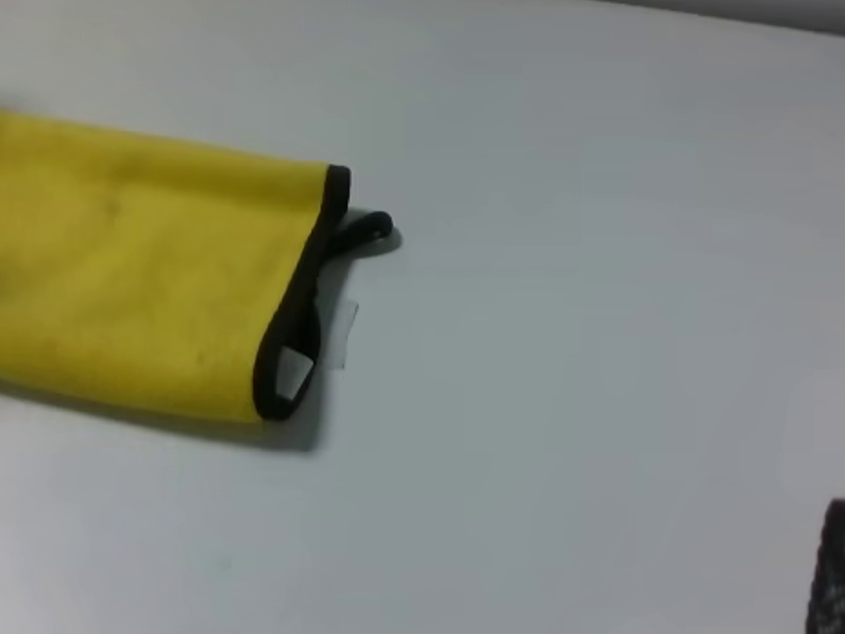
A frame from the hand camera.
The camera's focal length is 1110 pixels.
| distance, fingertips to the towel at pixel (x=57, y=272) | 16 inches. |
